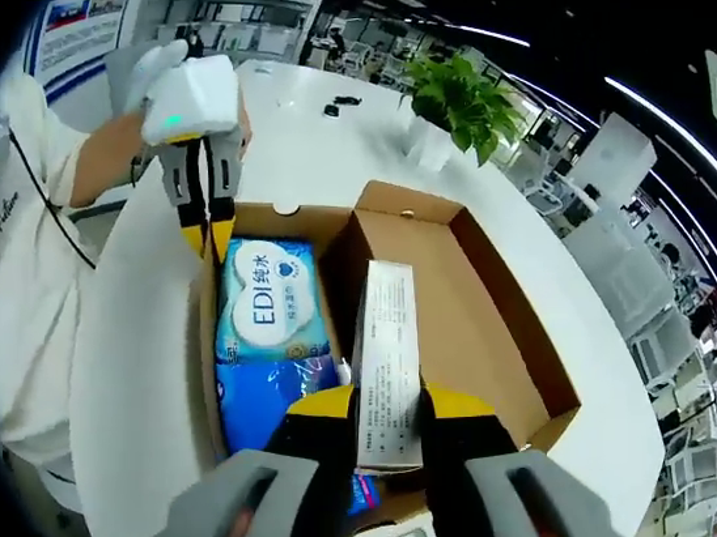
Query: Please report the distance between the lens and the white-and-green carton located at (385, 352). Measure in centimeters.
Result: 12
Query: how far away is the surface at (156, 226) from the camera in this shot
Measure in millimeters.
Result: 300
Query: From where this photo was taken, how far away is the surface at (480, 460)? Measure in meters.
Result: 0.06
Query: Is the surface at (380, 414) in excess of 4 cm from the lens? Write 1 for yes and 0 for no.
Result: 1
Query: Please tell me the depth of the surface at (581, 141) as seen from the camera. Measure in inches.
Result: 137
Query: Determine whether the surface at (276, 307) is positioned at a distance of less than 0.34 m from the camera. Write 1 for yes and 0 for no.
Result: 1
